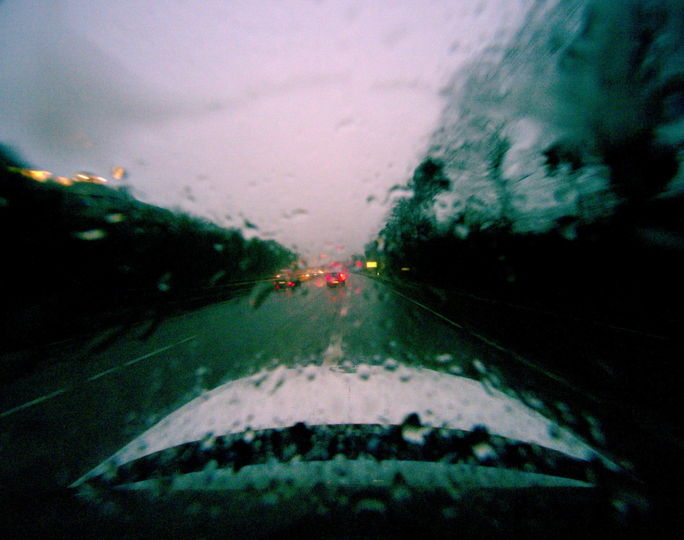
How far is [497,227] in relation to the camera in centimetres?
1800

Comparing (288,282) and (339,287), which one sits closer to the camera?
(288,282)

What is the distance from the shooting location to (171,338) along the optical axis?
655 centimetres

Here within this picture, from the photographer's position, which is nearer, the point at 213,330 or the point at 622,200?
the point at 213,330

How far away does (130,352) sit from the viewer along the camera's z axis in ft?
17.8

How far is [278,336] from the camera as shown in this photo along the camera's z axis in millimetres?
6350

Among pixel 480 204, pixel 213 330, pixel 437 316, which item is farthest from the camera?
pixel 480 204

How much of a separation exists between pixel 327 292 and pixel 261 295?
5478 mm

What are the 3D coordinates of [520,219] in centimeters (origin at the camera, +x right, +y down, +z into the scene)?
(995, -277, 1468)

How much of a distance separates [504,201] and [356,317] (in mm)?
14931

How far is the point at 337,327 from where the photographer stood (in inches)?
268

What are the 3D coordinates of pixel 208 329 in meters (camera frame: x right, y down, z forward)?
(-3.85, 1.69, 7.11)

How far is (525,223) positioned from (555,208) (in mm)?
2552

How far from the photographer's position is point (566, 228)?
1230 centimetres

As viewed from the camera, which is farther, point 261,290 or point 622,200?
point 261,290

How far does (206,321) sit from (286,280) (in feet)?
38.8

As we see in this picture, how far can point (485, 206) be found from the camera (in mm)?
18877

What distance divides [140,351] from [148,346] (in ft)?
1.56

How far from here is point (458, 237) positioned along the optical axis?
104ft

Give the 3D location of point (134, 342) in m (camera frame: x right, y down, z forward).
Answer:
(-5.17, 1.77, 6.23)

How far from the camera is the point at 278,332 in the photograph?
6646 millimetres

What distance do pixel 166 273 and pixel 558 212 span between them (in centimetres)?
4396

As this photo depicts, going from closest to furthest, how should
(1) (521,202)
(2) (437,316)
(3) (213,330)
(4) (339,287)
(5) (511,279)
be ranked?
1. (3) (213,330)
2. (2) (437,316)
3. (1) (521,202)
4. (5) (511,279)
5. (4) (339,287)
